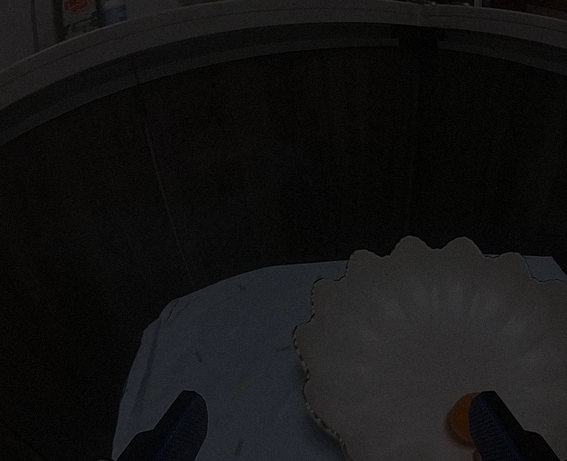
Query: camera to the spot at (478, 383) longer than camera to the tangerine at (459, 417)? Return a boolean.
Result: True
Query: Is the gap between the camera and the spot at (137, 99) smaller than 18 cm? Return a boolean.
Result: False
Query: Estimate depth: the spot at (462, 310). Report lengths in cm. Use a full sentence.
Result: The range from the camera to the spot at (462, 310) is 35.0 cm.
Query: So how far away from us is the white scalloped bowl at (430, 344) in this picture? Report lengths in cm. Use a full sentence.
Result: From where the picture was taken, the white scalloped bowl at (430, 344) is about 33.1 cm away.
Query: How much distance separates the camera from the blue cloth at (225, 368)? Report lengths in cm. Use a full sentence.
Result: Seen from the camera, the blue cloth at (225, 368) lies at a depth of 34.2 cm.
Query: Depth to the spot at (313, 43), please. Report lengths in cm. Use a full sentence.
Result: The estimated depth of the spot at (313, 43) from the camera is 44.8 cm.
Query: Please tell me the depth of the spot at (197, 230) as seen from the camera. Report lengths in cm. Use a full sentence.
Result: From the viewpoint of this photo, the spot at (197, 230) is 47.7 cm away.
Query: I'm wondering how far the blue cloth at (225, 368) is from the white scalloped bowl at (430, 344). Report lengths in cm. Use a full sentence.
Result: The direct distance between the white scalloped bowl at (430, 344) and the blue cloth at (225, 368) works out to 21.2 cm.
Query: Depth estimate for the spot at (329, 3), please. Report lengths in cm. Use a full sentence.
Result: The depth of the spot at (329, 3) is 40.9 cm.
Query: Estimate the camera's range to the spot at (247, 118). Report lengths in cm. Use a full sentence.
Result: Looking through the camera, the spot at (247, 118) is about 45.1 cm away.
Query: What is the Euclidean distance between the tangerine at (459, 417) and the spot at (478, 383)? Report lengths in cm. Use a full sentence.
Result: The direct distance between the tangerine at (459, 417) and the spot at (478, 383) works out to 7.4 cm.
